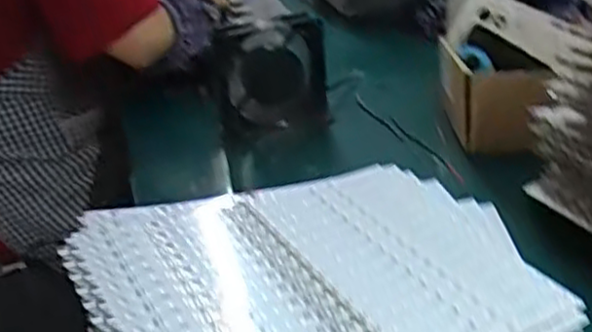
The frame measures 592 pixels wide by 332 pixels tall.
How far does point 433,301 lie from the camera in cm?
50.3

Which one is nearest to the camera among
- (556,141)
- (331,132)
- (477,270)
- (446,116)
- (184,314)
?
(184,314)

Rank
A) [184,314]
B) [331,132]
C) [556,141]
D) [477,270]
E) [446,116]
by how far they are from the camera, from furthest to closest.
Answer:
[331,132] → [446,116] → [556,141] → [477,270] → [184,314]

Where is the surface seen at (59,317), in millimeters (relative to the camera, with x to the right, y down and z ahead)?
(-275, 177, 851)

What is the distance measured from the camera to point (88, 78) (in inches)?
38.86

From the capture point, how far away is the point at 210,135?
875 millimetres

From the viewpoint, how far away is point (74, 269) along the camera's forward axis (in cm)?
51.5

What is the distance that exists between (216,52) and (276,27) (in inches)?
2.84

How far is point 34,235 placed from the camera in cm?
104.0

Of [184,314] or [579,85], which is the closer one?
[184,314]

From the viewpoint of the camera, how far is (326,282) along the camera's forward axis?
0.520 meters

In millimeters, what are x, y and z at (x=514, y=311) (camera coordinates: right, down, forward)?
(146, 97, 492)

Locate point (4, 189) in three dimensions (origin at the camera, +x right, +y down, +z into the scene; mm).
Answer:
(-404, 32, 1018)

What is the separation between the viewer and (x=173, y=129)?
914mm

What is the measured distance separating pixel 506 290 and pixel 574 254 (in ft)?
0.374

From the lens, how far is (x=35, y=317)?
0.864 m

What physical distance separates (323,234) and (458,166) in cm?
23.7

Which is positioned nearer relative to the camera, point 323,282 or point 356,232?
point 323,282

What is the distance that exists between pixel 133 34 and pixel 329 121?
0.285 metres

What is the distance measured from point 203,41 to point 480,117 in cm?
40.3

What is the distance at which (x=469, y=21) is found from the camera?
0.867 meters

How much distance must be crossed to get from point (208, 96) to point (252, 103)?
0.076 metres

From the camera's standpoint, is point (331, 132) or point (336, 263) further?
point (331, 132)
